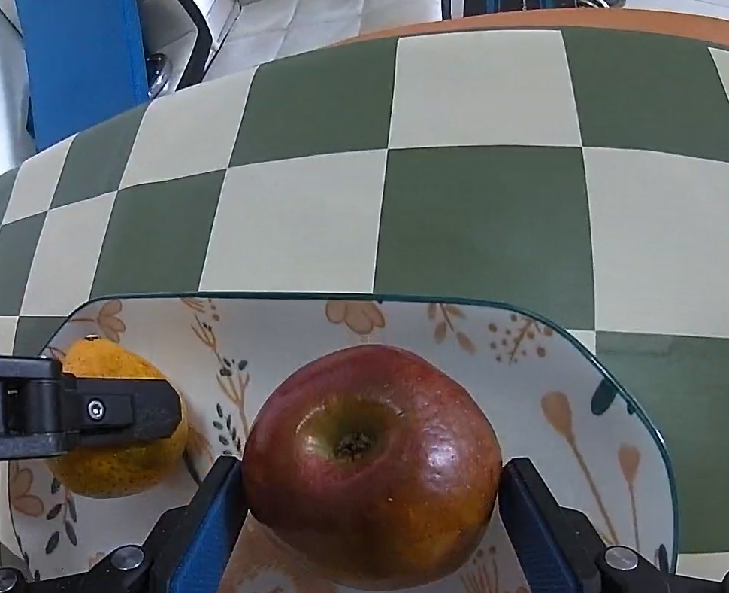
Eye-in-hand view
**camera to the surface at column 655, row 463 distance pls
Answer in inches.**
3.9 inches.

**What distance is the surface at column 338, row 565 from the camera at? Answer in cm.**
8.9 centimetres.

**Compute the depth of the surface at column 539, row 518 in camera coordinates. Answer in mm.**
79 millimetres.

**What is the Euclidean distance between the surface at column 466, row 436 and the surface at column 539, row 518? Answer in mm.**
25 millimetres.

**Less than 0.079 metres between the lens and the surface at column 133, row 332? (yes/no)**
No.

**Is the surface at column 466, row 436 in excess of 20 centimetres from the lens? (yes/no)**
No.

